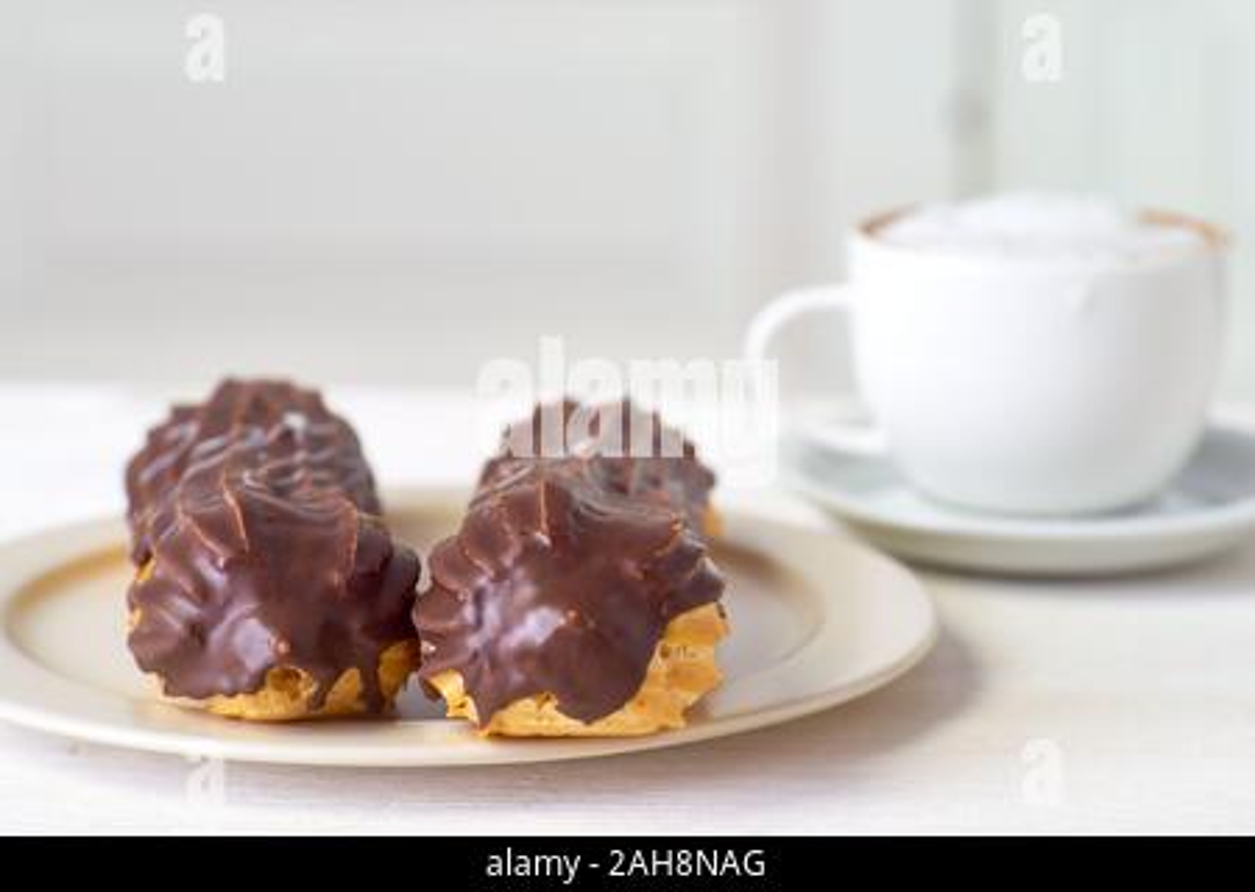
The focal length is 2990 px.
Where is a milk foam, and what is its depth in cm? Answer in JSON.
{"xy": [1038, 229], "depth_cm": 74.2}
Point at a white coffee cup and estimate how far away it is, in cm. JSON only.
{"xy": [1022, 369], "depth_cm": 72.4}
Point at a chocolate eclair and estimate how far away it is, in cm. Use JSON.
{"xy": [266, 561], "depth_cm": 58.9}
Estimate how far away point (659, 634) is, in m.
0.579
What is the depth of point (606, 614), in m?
0.572
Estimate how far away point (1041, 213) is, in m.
0.747
